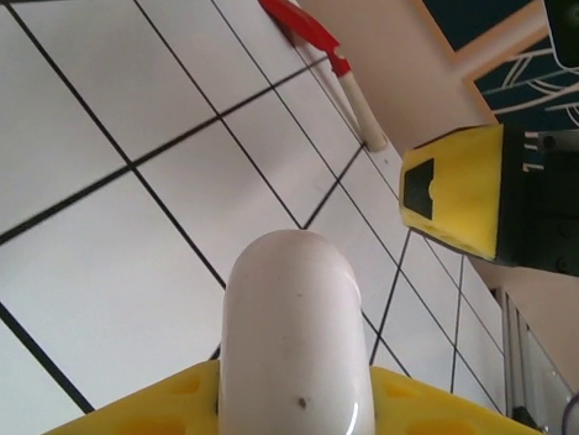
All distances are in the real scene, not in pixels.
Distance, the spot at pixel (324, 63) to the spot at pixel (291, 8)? 7.5 centimeters
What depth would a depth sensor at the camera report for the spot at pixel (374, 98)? 64.3 centimeters
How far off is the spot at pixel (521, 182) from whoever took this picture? 21.3 centimeters
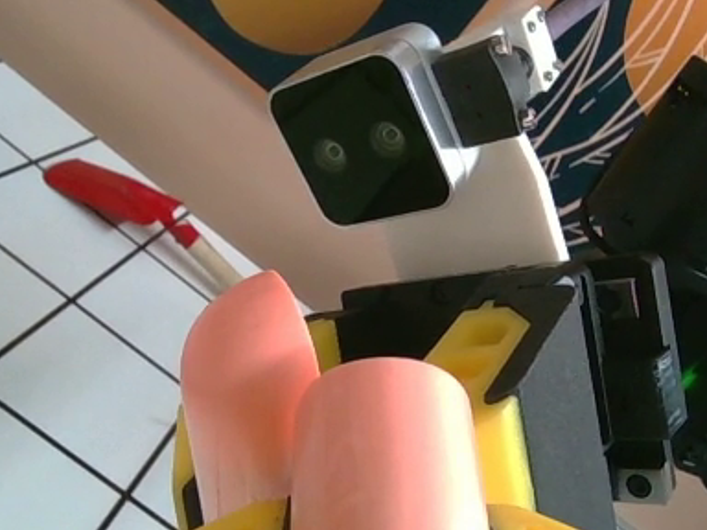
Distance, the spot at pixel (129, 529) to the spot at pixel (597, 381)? 28.4 centimeters
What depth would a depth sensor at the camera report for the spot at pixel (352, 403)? 7.7 centimeters
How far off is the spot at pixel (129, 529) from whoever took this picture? 36.8 centimeters
